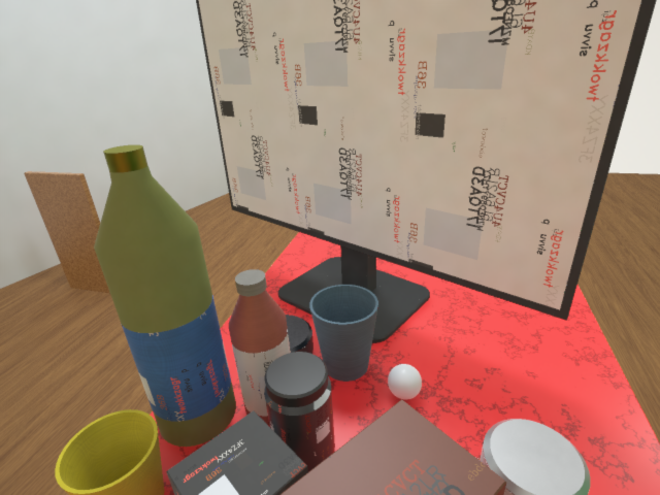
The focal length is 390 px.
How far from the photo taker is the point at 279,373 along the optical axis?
0.362 meters

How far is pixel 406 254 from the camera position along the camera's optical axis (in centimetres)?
55.3

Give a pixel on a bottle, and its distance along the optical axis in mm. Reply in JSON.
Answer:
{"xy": [164, 301], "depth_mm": 344}

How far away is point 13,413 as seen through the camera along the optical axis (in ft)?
5.443

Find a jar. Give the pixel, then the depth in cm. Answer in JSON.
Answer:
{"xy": [301, 405], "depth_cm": 34.3}

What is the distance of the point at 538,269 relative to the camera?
1.442 feet

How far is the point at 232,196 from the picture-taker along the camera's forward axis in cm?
78.7

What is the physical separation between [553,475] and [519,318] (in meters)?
0.369

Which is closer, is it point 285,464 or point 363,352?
point 285,464

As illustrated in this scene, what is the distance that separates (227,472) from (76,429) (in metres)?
1.697

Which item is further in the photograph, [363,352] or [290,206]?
[290,206]

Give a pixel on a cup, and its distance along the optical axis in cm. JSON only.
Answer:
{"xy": [113, 457], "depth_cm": 37.9}

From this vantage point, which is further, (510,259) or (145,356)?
(510,259)

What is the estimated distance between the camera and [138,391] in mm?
1734

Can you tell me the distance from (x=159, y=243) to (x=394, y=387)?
0.299 meters

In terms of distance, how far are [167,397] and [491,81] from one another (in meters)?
0.456

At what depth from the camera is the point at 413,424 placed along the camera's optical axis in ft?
0.743

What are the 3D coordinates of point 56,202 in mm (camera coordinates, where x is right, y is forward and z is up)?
(-1570, 2246, 257)

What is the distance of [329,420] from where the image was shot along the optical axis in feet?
1.222

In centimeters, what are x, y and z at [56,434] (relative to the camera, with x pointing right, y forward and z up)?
(-108.5, 155.2, -74.1)
